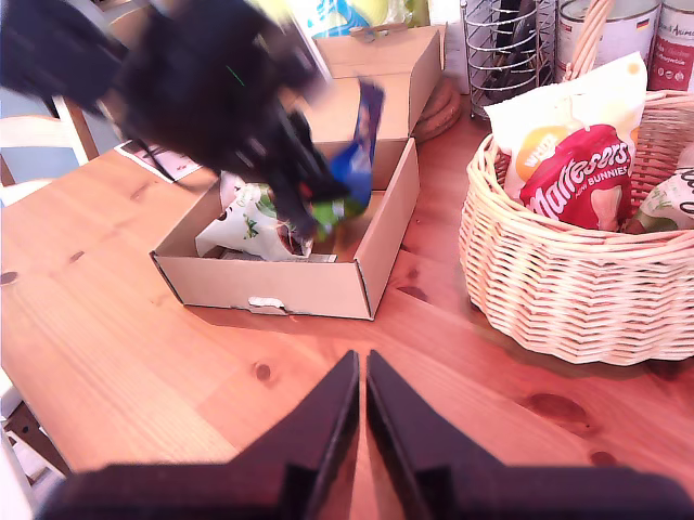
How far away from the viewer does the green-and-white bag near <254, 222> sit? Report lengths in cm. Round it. 45
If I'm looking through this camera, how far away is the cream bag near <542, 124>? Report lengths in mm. 310
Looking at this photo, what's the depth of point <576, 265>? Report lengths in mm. 268
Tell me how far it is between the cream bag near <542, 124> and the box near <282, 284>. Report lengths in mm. 220
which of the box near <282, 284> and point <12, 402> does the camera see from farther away point <12, 402>
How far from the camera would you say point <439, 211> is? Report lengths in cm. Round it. 51
